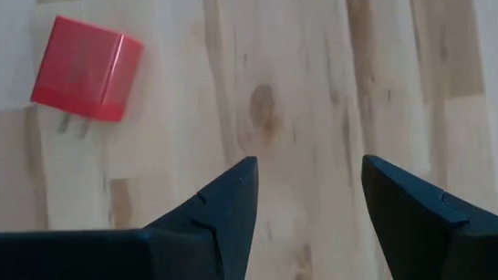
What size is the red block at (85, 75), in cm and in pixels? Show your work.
Physical size: about 5.4 cm
Endpoints: (74, 113), (100, 28)
Apparent size = sqrt((100 - 74)^2 + (113 - 28)^2) = 89 px
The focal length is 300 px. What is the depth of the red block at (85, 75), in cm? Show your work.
Distance from the camera = focal length * physical size / apparent size = 300 * 5.4 / 89 = 18.2 cm
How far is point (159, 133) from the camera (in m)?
0.204
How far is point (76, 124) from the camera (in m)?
0.204
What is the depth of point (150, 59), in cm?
20.5
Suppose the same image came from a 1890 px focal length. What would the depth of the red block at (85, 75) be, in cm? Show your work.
Distance from the camera = focal length * physical size / apparent size = 1890 * 5.4 / 89 = 114.7 cm
